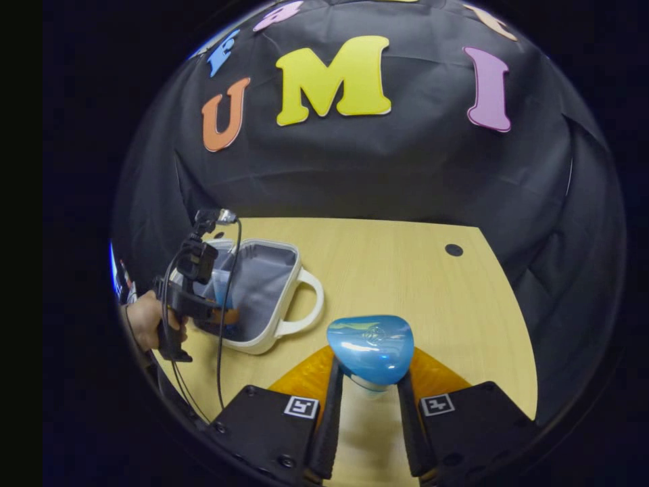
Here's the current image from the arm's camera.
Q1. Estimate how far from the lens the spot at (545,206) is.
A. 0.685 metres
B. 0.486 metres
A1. B

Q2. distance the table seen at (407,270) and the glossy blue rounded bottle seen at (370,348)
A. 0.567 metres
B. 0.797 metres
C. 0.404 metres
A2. C

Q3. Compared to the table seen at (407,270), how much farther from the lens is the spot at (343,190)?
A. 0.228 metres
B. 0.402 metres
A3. A

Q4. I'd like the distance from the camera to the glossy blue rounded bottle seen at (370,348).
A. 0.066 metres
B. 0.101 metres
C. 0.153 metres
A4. B

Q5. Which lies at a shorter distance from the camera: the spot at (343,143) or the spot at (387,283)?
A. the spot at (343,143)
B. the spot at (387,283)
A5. B

